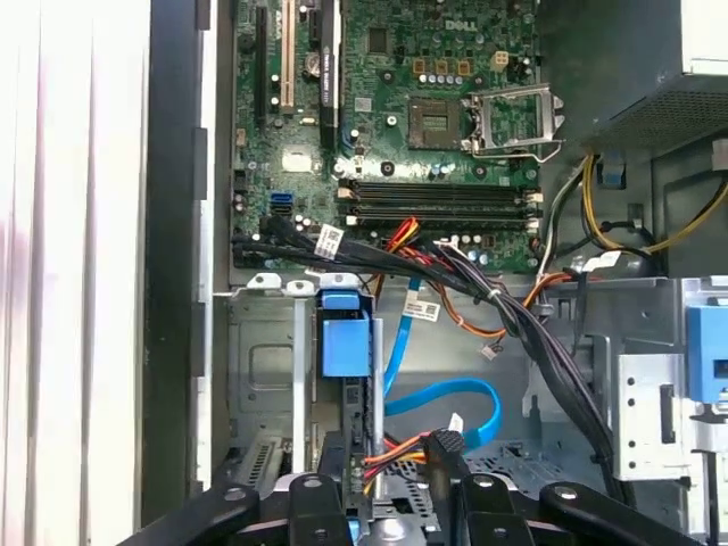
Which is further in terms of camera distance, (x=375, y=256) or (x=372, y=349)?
(x=375, y=256)

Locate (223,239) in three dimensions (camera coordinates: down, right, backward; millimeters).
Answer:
(-26, -94, -308)

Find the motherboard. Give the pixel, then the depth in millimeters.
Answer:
(432, 113), 360 millimeters

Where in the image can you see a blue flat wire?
(457, 386)

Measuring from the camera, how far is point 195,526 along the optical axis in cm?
9.2

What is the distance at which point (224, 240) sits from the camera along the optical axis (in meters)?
0.314

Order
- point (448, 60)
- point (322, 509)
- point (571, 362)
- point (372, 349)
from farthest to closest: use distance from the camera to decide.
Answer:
point (448, 60) → point (571, 362) → point (372, 349) → point (322, 509)

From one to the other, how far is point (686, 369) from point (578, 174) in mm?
192

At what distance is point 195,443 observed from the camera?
0.626 feet

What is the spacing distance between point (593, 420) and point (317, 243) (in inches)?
7.35

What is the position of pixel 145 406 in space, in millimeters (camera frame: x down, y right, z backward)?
(53, -89, -184)

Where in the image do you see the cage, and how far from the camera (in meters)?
[267, 364], 0.357 meters

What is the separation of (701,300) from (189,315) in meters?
0.241

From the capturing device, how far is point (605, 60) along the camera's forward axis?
293 mm

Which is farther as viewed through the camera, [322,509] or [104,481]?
[104,481]

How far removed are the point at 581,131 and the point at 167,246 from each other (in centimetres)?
28.9

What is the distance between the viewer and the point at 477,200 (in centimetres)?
35.4

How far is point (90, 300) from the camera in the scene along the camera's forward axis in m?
0.351

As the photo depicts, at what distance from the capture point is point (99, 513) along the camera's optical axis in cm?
34.6

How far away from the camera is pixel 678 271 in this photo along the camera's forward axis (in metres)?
0.355
